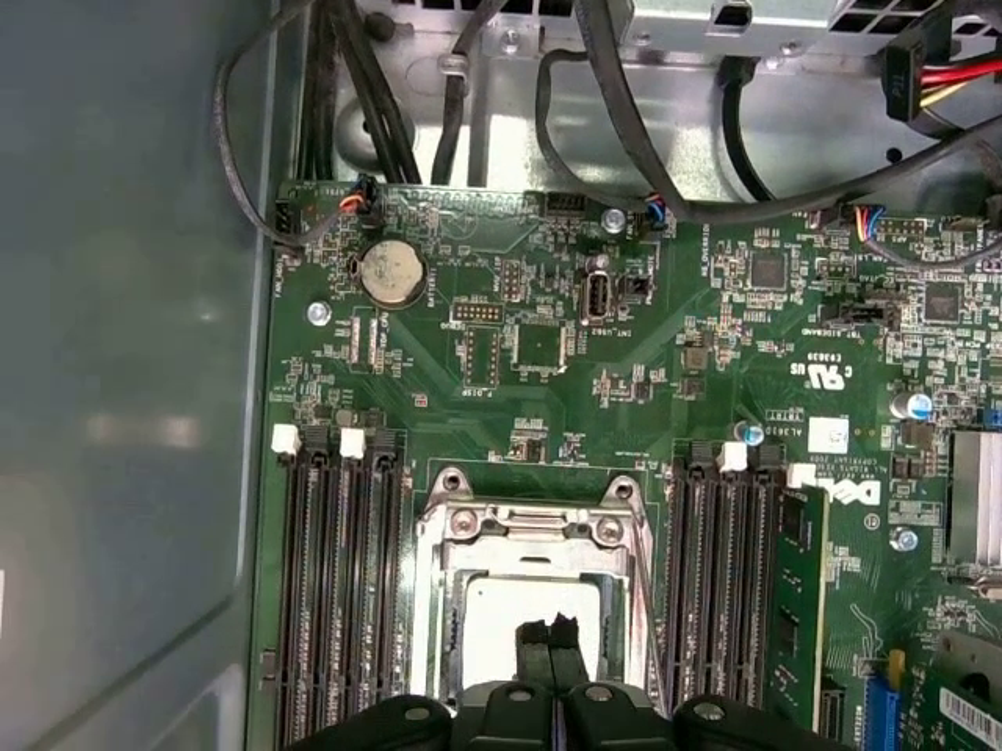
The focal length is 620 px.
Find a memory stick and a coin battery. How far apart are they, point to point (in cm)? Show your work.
Memory stick: pixel (799, 593), depth ≈ 17.9 cm
Coin battery: pixel (390, 269), depth ≈ 19.6 cm
Offset across the image ≈ 15.6 cm
Depth offset = 19.6 − 17.9 = 1.7 cm
Distance = √(offset across the image² + depth offset²) = √(15.6² + 1.7²) = 15.7 cm
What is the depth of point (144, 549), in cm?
14.2
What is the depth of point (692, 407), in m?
0.202
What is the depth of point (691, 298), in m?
0.203
